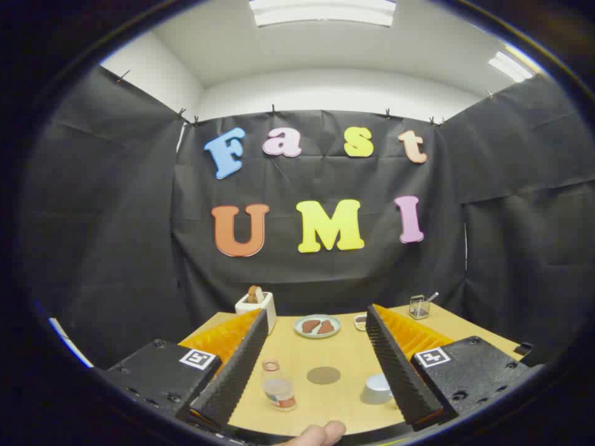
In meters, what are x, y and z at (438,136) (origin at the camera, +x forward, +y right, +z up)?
(1.118, 1.032, 0.768)

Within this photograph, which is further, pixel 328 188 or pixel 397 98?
pixel 397 98

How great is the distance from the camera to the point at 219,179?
1106mm

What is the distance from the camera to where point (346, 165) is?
3.635ft

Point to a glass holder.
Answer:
[420,305]

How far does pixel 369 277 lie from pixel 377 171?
699 millimetres

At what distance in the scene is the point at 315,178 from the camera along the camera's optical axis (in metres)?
1.10

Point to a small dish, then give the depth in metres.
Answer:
(361,321), 0.762 metres

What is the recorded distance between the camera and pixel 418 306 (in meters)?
0.71

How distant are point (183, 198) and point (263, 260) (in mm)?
623

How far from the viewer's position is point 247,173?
111.0 cm

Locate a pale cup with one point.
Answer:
[377,388]

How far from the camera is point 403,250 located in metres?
1.01

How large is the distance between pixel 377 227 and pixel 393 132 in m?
0.78

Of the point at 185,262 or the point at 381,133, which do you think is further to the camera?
the point at 381,133

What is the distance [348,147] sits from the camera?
3.685 feet

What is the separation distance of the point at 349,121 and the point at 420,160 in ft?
1.83

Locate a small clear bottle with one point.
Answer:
(277, 386)

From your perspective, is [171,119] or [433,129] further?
[433,129]

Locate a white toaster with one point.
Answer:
[264, 304]

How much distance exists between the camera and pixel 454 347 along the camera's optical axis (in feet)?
0.17

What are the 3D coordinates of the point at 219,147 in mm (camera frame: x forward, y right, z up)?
(1137, -503, 550)

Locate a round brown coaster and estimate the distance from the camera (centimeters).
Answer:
(323, 375), 41.6 centimeters
